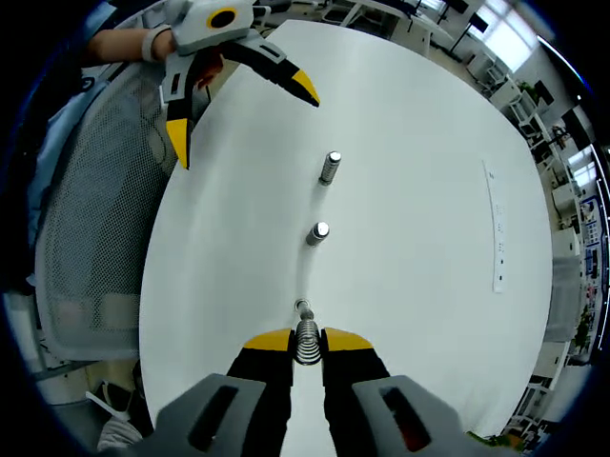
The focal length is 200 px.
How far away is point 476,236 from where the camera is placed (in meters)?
0.269

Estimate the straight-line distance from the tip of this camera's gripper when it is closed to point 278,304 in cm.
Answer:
10.1

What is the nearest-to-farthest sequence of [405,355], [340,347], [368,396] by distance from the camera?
1. [368,396]
2. [340,347]
3. [405,355]

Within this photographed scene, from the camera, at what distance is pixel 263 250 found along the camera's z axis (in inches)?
8.95

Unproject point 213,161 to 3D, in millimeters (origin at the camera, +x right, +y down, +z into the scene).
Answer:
(-130, -102, 242)

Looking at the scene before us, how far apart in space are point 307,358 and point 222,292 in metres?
0.156

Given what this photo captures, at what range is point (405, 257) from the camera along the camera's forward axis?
0.245 m

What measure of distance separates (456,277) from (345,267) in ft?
0.622

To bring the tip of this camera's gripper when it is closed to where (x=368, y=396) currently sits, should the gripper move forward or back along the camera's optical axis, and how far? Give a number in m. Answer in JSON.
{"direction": "back", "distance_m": 0.078}

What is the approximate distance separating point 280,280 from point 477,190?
0.399m

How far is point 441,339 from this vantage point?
22.8cm

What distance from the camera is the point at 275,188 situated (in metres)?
0.243

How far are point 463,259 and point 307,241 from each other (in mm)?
258

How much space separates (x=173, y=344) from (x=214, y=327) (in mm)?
72

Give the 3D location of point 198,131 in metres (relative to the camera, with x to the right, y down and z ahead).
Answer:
(-0.171, -0.161, 0.248)

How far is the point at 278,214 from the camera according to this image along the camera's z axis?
0.779ft

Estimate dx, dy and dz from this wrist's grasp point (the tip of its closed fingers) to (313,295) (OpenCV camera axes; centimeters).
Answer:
(0.1, 0.7, 9.8)

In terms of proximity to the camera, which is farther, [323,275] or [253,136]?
[253,136]

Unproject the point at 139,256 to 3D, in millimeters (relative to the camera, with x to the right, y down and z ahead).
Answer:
(-254, 32, 222)

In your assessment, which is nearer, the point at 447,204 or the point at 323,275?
the point at 323,275

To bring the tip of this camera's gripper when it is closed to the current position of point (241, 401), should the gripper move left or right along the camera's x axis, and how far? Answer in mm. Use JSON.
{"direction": "left", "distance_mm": 25}

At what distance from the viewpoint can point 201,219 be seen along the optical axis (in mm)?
225

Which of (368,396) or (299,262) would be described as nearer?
(368,396)

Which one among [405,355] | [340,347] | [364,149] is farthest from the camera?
[364,149]

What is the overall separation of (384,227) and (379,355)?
0.560ft

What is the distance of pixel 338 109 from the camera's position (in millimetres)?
282

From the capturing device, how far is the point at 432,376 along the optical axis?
0.704 feet
